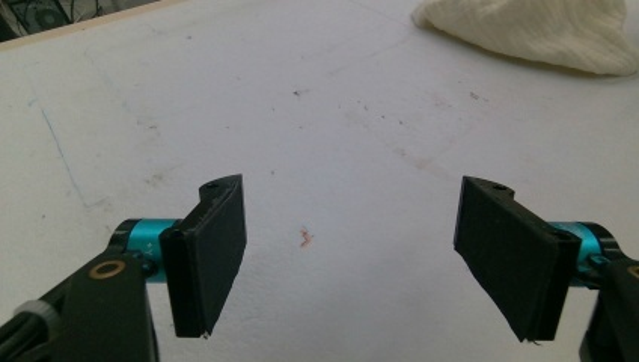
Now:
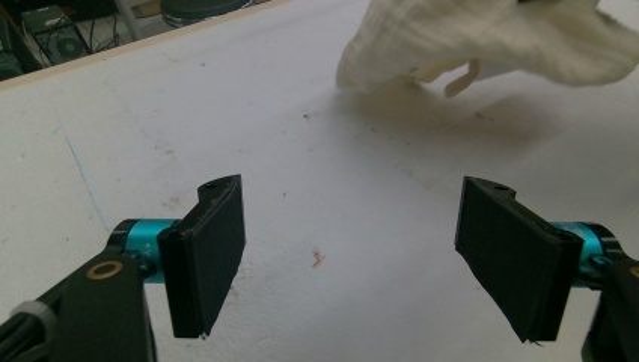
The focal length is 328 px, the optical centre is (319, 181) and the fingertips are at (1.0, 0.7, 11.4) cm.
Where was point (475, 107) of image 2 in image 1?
[469, 87]
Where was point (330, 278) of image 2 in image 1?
[319, 258]
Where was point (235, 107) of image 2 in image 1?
[223, 82]
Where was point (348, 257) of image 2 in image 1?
[338, 237]
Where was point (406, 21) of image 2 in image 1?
out of view
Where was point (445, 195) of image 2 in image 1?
[437, 176]
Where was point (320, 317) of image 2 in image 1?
[307, 297]
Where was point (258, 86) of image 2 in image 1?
[247, 61]
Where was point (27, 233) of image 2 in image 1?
[0, 209]
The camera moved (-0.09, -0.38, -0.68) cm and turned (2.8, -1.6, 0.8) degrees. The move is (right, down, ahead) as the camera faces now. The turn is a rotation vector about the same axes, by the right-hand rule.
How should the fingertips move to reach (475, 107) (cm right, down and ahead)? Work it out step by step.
Same point in image 1: (469, 87)
Lens distortion: small
With the camera's turn undone = (469, 87) rotated by (-2.8, 1.6, -0.8) degrees = (477, 101)
Shift in y = 101 − 107 = -6 px, too small to triangulate
Depth by eye ≈ 28.4 cm
Right of the camera = (x − centre x) × depth / focal length = (475 − 319) × 28.4 / 328 = 13.5 cm
Down from the camera = (y − centre y) × depth / focal length = (107 − 181) × 28.4 / 328 = -6.4 cm
From the fingertips = (right, down, depth) − fingertips = (13.5, -6.4, 28.4) − (1.0, 0.7, 11.4) = (12.5, -7.1, 17.0) cm
Would the fingertips close on that exact spot? no
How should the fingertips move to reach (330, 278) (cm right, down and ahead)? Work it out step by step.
Same point in image 1: (319, 258)
Lens distortion: small
With the camera's turn undone = (319, 258) rotated by (-2.8, 1.6, -0.8) degrees = (329, 275)
Shift in y = 275 − 278 = -3 px, too small to triangulate
Depth by eye ≈ 18.0 cm
Right of the camera = (x − centre x) × depth / focal length = (330 − 319) × 18.0 / 328 = 0.6 cm
Down from the camera = (y − centre y) × depth / focal length = (278 − 181) × 18.0 / 328 = 5.3 cm
From the fingertips = (right, down, depth) − fingertips = (0.6, 5.3, 18.0) − (1.0, 0.7, 11.4) = (-0.4, 4.6, 6.6) cm
Would the fingertips close on that exact spot? no
